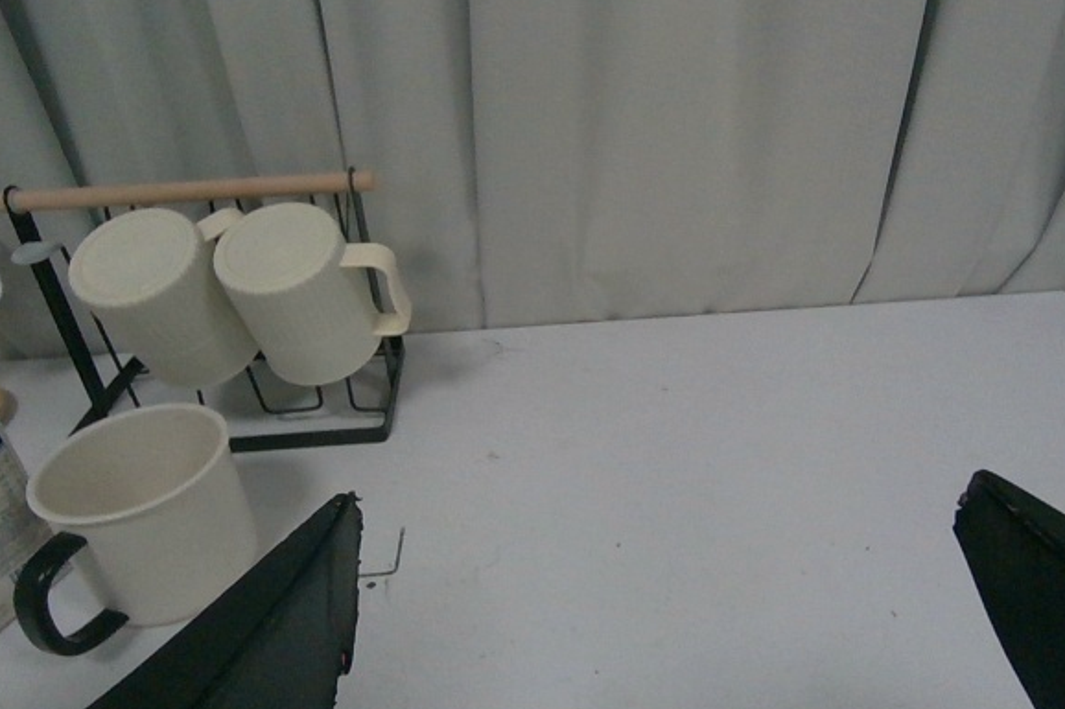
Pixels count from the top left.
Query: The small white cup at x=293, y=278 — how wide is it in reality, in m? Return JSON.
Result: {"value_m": 0.093}
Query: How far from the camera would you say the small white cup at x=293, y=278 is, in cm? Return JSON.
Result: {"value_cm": 42.5}
